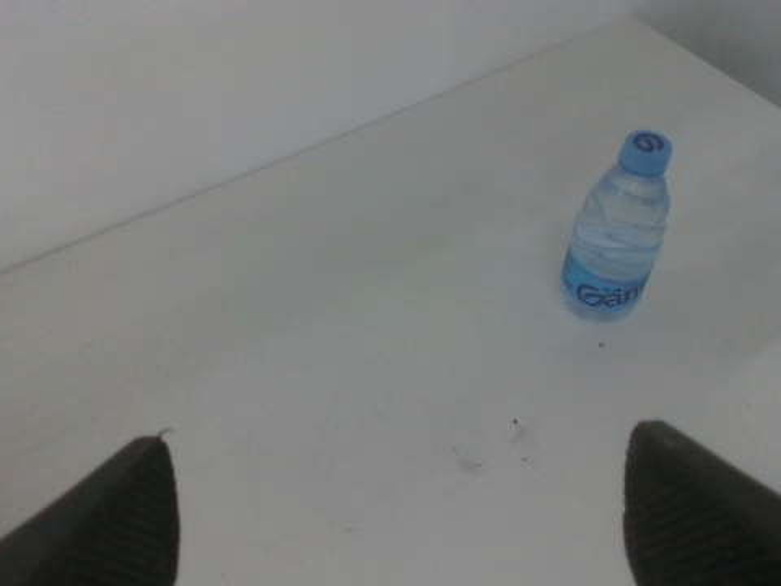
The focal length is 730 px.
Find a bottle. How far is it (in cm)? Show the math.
Pixel: (622, 220)
Endpoints: (579, 213), (661, 236)
Span in pixels = √((661 − 579)² + (236 − 213)²) = 85 px
Real span ≈ 5.8 cm
Depth = focal length × real span ÷ span in pixels = 730 × 5.8 ÷ 85 = 49.8 cm
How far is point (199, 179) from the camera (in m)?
0.692
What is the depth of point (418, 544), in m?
0.488
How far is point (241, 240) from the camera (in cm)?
65.8
